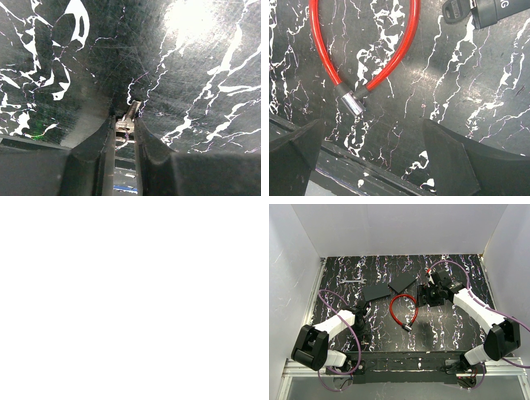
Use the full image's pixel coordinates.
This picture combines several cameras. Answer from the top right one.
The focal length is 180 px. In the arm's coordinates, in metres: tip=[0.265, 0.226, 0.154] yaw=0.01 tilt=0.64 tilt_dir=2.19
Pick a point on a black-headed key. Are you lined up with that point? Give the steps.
Black-headed key: at (454, 9)
Spot straight below the gripper: (405, 81)
Error right in the picture ≈ 0.057 m
Error up in the picture ≈ 0.094 m
Picture right, in the arm's axes = (cos(yaw), sin(yaw)) = (cos(0.01), sin(0.01)) = (1.000, 0.010)
Picture up, in the arm's axes = (-sin(yaw), cos(yaw)) = (-0.010, 1.000)
Move = error right × picture right + error up × picture up = 0.057 × (1.000, 0.010) + 0.094 × (-0.010, 1.000) = (0.056, 0.095) m
Target = tip + move = (0.265, 0.226) + (0.056, 0.095) = (0.321, 0.321) m
Distance to move = √(0.056² + 0.095²) = 0.110 m
Lined up (within 0.02 m)? 0.110 ≥ 0.02, so no
